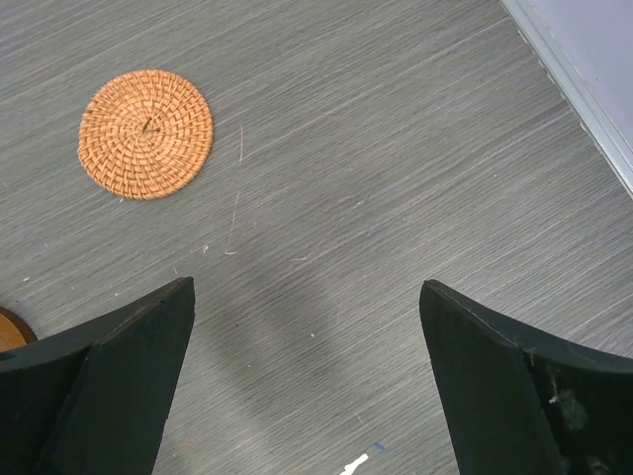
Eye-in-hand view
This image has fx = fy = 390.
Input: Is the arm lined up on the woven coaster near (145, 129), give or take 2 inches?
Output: No.
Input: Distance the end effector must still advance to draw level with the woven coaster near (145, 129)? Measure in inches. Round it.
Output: 6
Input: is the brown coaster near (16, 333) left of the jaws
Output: Yes.
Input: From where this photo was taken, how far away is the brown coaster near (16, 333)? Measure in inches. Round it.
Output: 10
